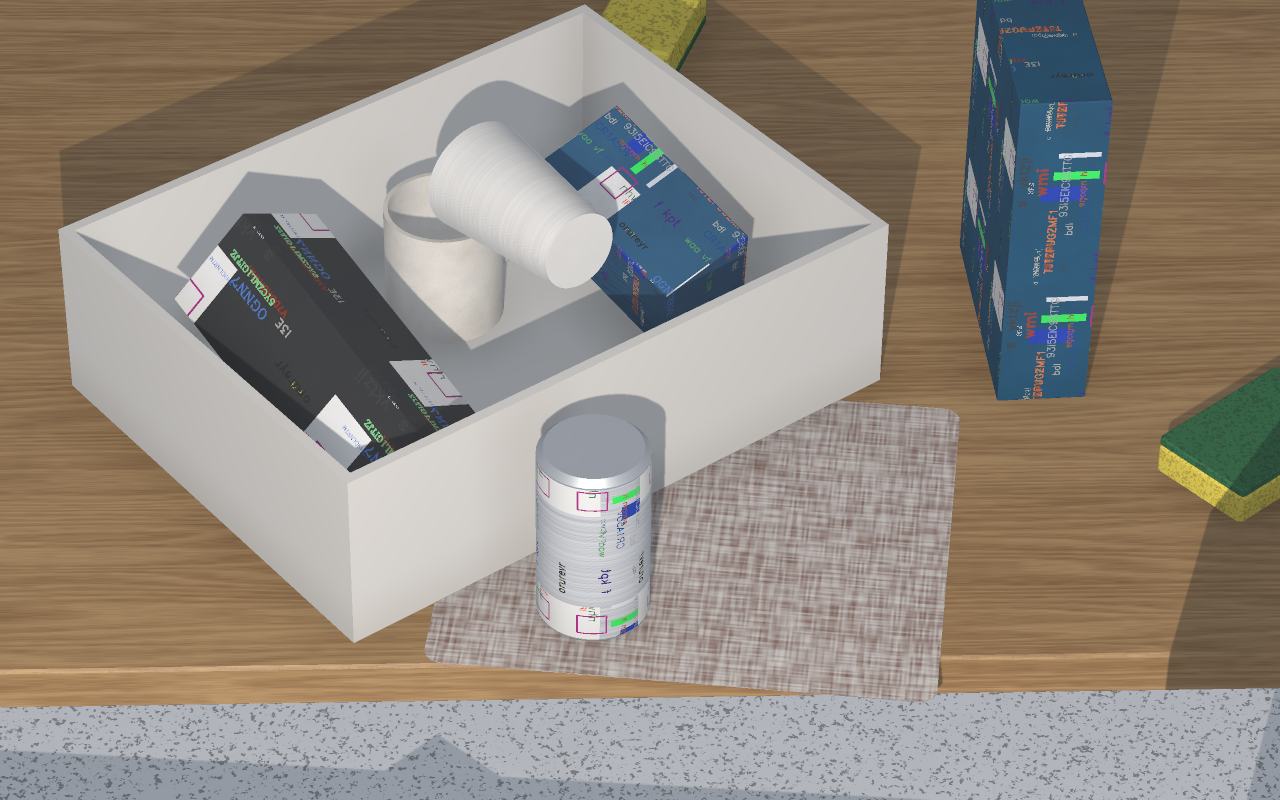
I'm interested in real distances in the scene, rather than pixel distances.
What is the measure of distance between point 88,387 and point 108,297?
0.096 metres

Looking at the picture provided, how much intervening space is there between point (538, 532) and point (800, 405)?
250mm

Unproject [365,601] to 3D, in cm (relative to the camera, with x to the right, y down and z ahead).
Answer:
(-15.8, 11.6, 252.9)

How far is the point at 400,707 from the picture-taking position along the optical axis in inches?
142.20

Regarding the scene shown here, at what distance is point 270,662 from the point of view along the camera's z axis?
2528 millimetres

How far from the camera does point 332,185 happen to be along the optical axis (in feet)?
9.088

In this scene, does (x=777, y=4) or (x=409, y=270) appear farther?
(x=777, y=4)

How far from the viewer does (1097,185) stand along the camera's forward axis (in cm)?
262.3

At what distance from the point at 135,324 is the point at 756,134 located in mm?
408

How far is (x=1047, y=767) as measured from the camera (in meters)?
3.565

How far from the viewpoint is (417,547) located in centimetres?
253.4

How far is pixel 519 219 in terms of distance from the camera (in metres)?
2.635

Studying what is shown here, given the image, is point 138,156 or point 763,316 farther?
point 138,156

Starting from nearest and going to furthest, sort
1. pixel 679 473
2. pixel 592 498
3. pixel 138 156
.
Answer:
1. pixel 592 498
2. pixel 679 473
3. pixel 138 156

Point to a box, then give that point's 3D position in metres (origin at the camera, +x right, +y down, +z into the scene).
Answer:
[318,339], at (-0.187, -0.035, 2.563)

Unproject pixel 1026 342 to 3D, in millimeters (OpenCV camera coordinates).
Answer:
(236, -35, 2694)

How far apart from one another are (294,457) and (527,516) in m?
0.155

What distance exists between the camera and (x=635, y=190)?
272.2 cm
